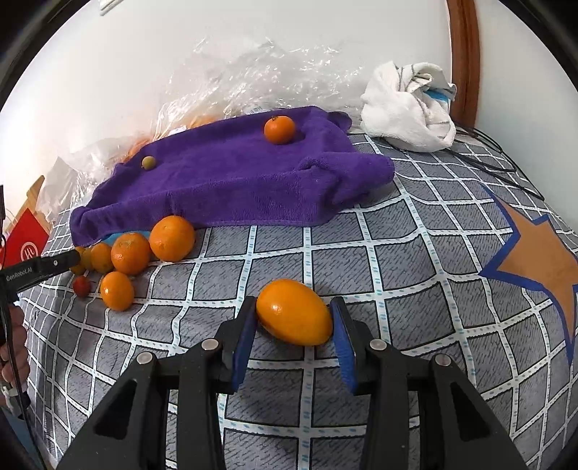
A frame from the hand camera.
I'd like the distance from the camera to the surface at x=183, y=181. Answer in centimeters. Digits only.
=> 24.9
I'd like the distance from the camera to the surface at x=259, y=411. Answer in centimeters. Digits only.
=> 8.6
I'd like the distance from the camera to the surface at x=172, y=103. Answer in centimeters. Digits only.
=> 35.4
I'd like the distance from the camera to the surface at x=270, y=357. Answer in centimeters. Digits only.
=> 10.9
